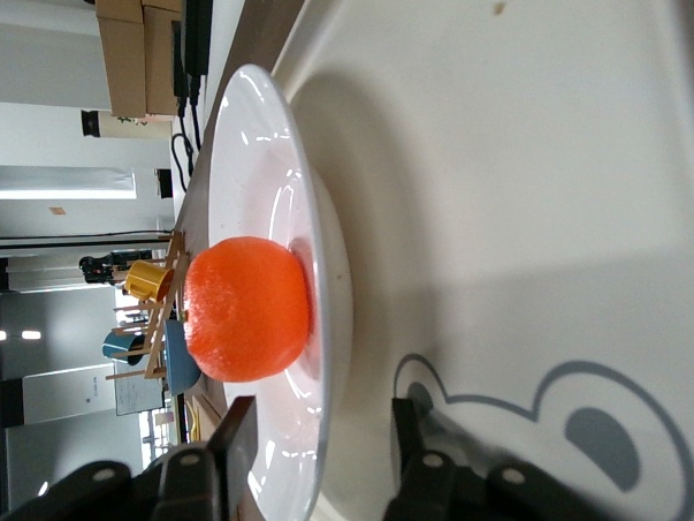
Prompt: If you measured straight from pixel [291, 182] to pixel [551, 146] with a ruler, what would you get?
A) 6.4 inches
B) 13.9 inches
C) 1.3 inches
D) 2.9 inches
Response: A)

Prompt: Is the separation between pixel [551, 146] and the camera under 1.6 inches?
A) Yes
B) No
Response: B)

Prompt: For this image, determine the depth of pixel [630, 246].
A) 8.0 inches
B) 5.0 inches
C) 3.2 inches
D) 2.0 inches
Response: C)

Prompt: Please report the distance between the lens and pixel [406, 415].
A) 9.0 inches
B) 5.5 inches
Response: B)

Prompt: how far is it pixel [406, 415] to pixel [543, 265]
A) 5.0 inches
B) 2.7 inches
Response: B)

Prompt: camera to pixel [442, 246] distance pls
A) 10.3 inches
B) 5.2 inches
Response: B)

